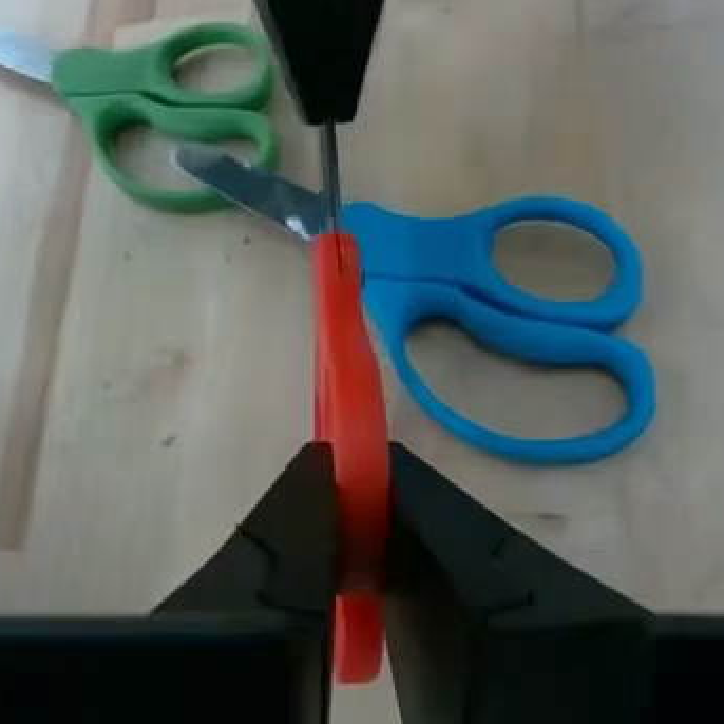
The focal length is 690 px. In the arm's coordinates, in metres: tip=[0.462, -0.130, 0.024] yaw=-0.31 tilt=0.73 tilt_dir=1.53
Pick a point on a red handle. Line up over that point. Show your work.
Red handle: at (343, 471)
Where the gripper would land: (354, 469)
Offset right in the image: about 0.002 m
Offset up in the image: about -0.004 m
Image right, in the arm's axes = (cos(yaw), sin(yaw)) = (cos(-0.31), sin(-0.31)) = (0.952, -0.305)
Image up, in the arm's axes = (-sin(yaw), cos(yaw)) = (0.305, 0.952)
Move = offset right * image right + offset up * image up = 0.002 * (0.952, -0.305) + (-0.004) * (0.305, 0.952) = (0.001, -0.004) m
Target = tip + move = (0.462, -0.130) + (0.001, -0.004) = (0.463, -0.134) m
Length of the move = sqrt(0.001^2 + (-0.004)^2) = 0.004 m
Already lined up (within 0.02 m)? 0.004 < 0.02, so yes
